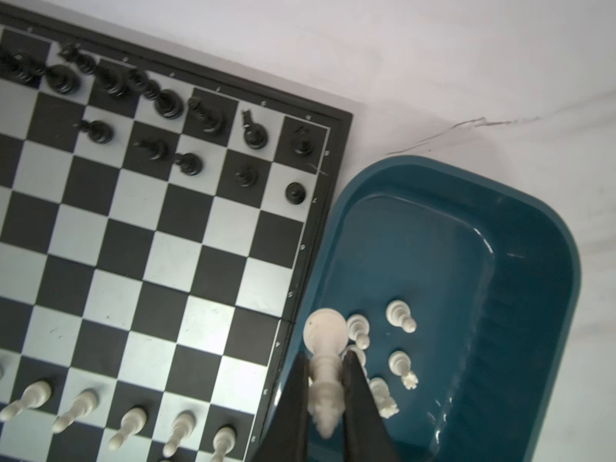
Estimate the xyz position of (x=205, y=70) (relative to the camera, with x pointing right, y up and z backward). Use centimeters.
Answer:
(-7.7, 11.4, -19.5)

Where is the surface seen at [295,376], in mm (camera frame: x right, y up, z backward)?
(-4, -41, -81)

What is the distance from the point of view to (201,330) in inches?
8.09

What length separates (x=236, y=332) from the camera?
0.20m

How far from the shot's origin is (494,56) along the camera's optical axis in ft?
0.69

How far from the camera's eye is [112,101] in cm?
19.8

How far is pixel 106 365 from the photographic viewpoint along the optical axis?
208 millimetres

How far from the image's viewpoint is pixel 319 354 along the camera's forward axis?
3.81 inches

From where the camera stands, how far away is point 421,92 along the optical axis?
214mm

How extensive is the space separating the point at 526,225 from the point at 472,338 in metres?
0.10

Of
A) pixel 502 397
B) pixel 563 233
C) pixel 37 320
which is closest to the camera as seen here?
pixel 563 233

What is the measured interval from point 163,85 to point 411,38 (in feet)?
0.68

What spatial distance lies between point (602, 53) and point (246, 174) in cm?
32.9

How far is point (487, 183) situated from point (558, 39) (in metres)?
0.18

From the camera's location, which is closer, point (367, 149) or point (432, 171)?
point (432, 171)

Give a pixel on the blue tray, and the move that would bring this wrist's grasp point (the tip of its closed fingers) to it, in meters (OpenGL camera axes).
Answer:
(531, 223), offset (0.148, 0.051, -0.070)

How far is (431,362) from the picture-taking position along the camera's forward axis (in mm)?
222
